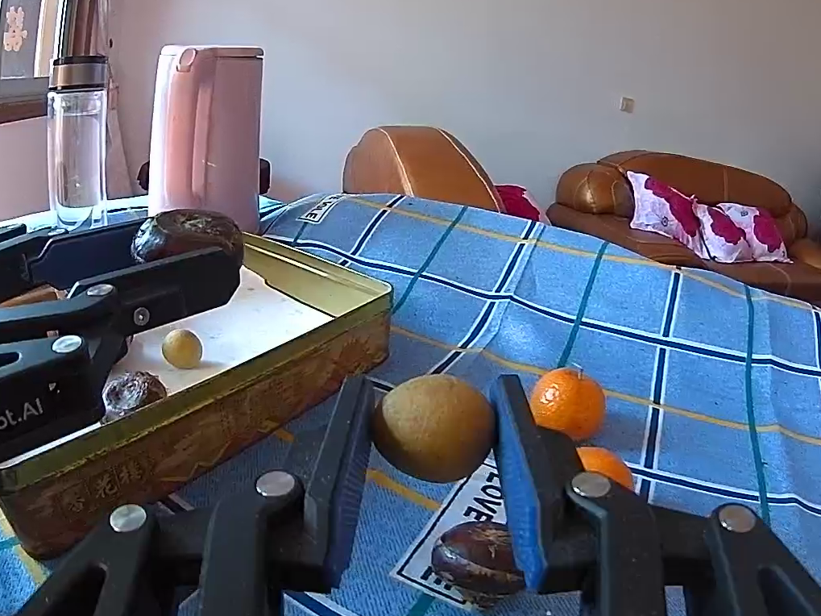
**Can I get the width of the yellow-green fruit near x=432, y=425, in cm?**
roughly 2.6 centimetres

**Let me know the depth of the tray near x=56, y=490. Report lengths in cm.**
roughly 14.1 centimetres

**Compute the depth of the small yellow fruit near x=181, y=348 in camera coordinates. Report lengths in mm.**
roughly 284 millimetres

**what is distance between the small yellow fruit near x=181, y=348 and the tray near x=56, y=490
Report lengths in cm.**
roughly 14.8 centimetres

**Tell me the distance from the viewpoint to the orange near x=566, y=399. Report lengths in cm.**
roughly 26.8 centimetres

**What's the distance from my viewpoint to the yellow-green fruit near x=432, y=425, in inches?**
roughly 4.0 inches

